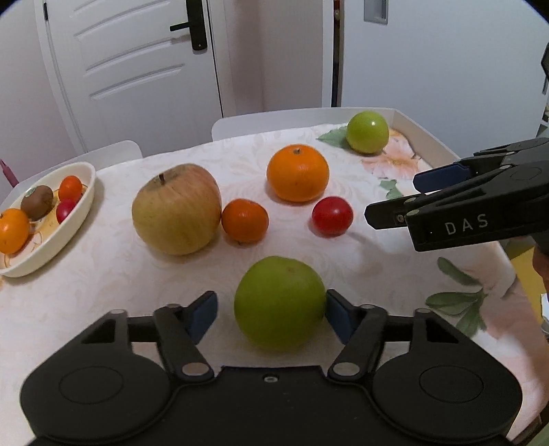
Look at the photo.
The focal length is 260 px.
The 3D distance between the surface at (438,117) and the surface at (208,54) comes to ninety-two centimetres.
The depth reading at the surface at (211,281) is eighteen centimetres.
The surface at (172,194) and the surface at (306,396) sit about fifteen centimetres from each other.
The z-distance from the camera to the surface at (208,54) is eighty-six centimetres.
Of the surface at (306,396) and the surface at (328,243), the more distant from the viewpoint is the surface at (328,243).
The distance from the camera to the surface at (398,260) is eighteen centimetres.
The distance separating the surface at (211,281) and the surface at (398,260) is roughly fourteen centimetres.
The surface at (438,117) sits forty-one centimetres from the camera.
